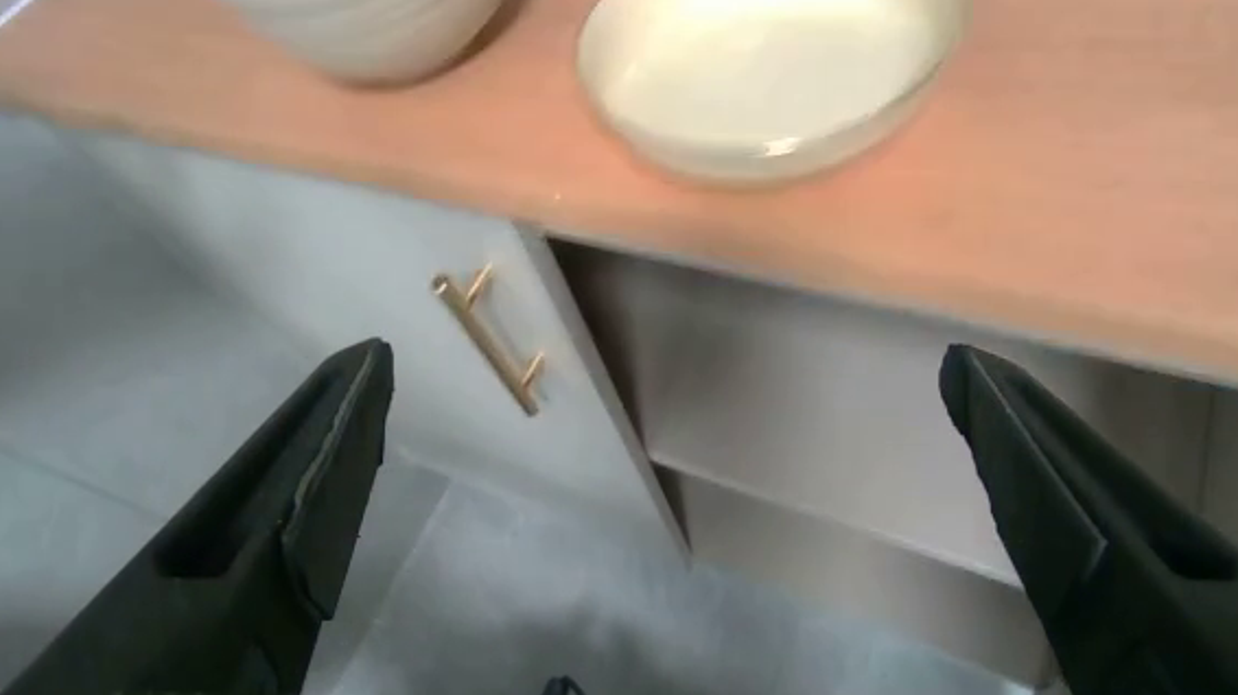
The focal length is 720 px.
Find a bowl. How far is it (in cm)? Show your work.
Pixel: (751, 84)
Opposite edges: (582, 87), (928, 87)
Apparent size = 928 - 582 = 346 px
True size ~ 13.6 cm
Depth = focal length * true size / apparent size = 720 * 13.6 / 346 = 28.3 cm
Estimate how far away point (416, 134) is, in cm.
33.5
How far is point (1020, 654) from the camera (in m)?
0.709
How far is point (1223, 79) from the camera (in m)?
0.256
